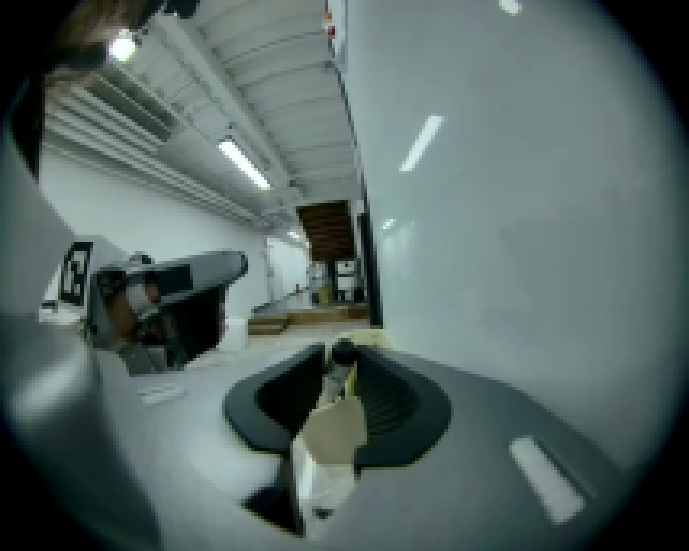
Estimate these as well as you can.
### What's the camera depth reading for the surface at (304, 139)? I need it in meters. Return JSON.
{"value_m": 1.7}

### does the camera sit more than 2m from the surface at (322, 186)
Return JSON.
{"value": true}

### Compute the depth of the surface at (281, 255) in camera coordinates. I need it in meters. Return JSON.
{"value_m": 4.3}

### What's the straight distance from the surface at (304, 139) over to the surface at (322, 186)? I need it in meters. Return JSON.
{"value_m": 1.3}

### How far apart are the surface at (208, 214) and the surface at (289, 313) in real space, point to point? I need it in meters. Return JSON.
{"value_m": 2.4}

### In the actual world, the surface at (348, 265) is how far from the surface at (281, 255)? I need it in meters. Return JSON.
{"value_m": 1.9}

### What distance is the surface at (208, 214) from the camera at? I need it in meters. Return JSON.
{"value_m": 2.3}

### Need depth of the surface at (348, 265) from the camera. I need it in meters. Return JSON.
{"value_m": 3.8}

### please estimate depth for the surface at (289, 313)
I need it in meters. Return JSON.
{"value_m": 3.2}

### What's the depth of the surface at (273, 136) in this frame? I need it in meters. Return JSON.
{"value_m": 1.6}

